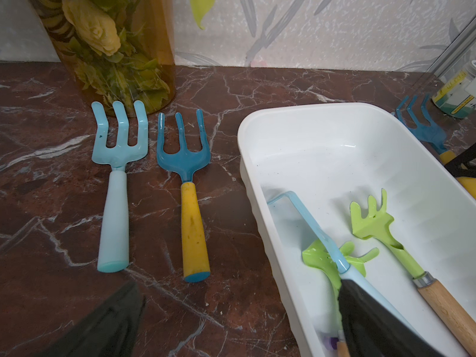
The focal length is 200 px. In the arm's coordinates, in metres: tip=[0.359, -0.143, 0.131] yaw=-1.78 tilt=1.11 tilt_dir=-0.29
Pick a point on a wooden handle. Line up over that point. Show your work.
Wooden handle: at (464, 329)
Going straight down, the gripper lands at: (218, 311)
Offset right in the picture ≈ 0.246 m
Offset up in the picture ≈ -0.012 m
Picture right, in the arm's axes = (cos(yaw), sin(yaw)) = (cos(-1.78), sin(-1.78)) = (-0.208, -0.978)
Picture up, in the arm's axes = (-sin(yaw), cos(yaw)) = (0.978, -0.208)
Move = offset right × picture right + offset up × picture up = 0.246 × (-0.208, -0.978) + (-0.012) × (0.978, -0.208) = (-0.063, -0.238) m
New position = tip + move = (0.359, -0.143) + (-0.063, -0.238) = (0.296, -0.381) m
Length of the move = √((-0.063)² + (-0.238)²) = 0.246 m
Lined up already (within 0.02 m)? 0.246 ≥ 0.02, so no
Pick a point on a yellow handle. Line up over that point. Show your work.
Yellow handle: at (195, 253)
Going straight down, the gripper lands at: (218, 311)
Offset right in the picture ≈ -0.028 m
Offset up in the picture ≈ 0.043 m
Picture right, in the arm's axes = (cos(yaw), sin(yaw)) = (cos(-1.78), sin(-1.78)) = (-0.208, -0.978)
Picture up, in the arm's axes = (-sin(yaw), cos(yaw)) = (0.978, -0.208)
Move = offset right × picture right + offset up × picture up = -0.028 × (-0.208, -0.978) + 0.043 × (0.978, -0.208) = (0.048, 0.018) m
New position = tip + move = (0.359, -0.143) + (0.048, 0.018) = (0.407, -0.125) m
Length of the move = √(0.048² + 0.018²) = 0.051 m
Lined up already (within 0.02 m)? 0.051 ≥ 0.02, so no
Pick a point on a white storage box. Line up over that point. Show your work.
White storage box: at (338, 151)
Going straight down, the gripper lands at: (218, 311)
Offset right in the picture ≈ 0.183 m
Offset up in the picture ≈ 0.212 m
Picture right, in the arm's axes = (cos(yaw), sin(yaw)) = (cos(-1.78), sin(-1.78)) = (-0.208, -0.978)
Picture up, in the arm's axes = (-sin(yaw), cos(yaw)) = (0.978, -0.208)
Move = offset right × picture right + offset up × picture up = 0.183 × (-0.208, -0.978) + 0.212 × (0.978, -0.208) = (0.169, -0.223) m
New position = tip + move = (0.359, -0.143) + (0.169, -0.223) = (0.528, -0.366) m
Length of the move = √(0.169² + (-0.223)²) = 0.280 m
Lined up already (within 0.02 m)? 0.280 ≥ 0.02, so no
